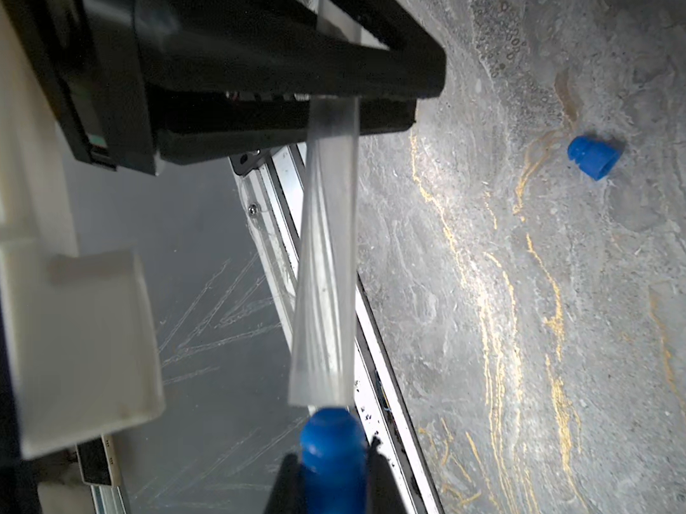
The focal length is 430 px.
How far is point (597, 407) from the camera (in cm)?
22.6
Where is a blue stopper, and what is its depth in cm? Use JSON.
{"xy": [334, 436], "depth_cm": 8.7}
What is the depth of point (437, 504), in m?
0.287
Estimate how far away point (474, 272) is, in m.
0.262
